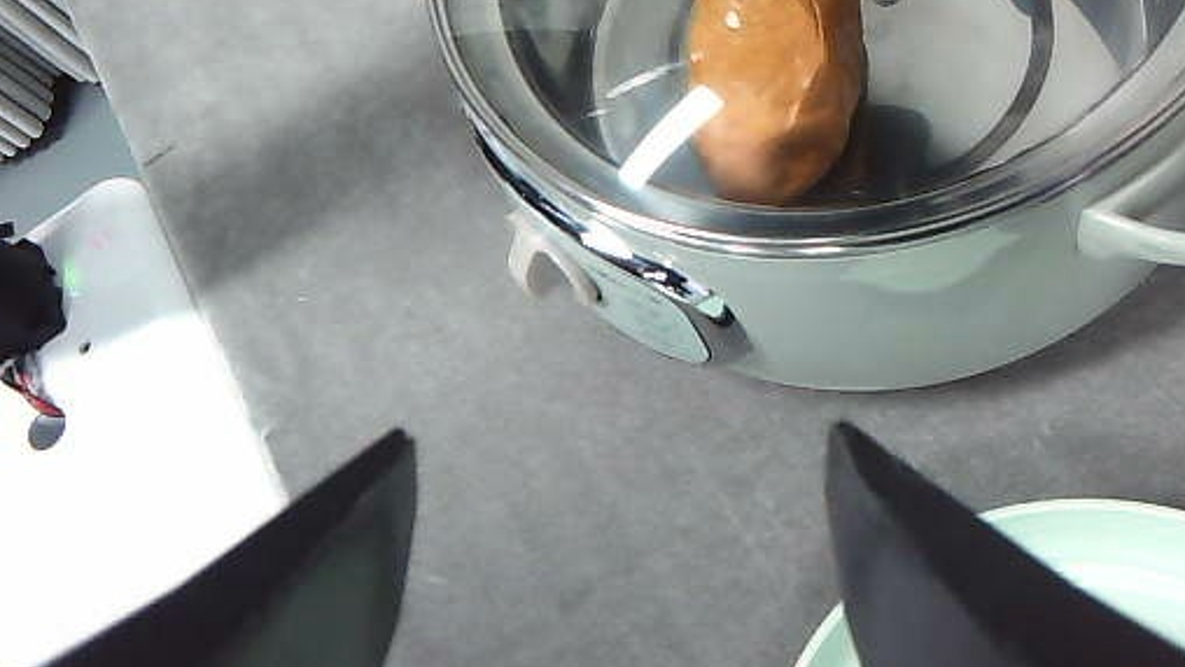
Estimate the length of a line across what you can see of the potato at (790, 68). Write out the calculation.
True size ≈ 5.8 cm
Edge pixels: (689, 68), (864, 68)
Size in the image = 864 - 689 = 175 px
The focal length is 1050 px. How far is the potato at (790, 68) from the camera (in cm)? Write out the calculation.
Depth = focal length * true size / size in the image = 1050 * 5.8 / 175 = 34.8 cm
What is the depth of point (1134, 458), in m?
0.339
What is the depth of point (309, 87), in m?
0.509
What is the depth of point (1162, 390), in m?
0.346
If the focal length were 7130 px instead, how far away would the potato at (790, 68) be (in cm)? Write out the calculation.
Depth = focal length * true size / size in the image = 7130 * 5.8 / 175 = 236.3 cm
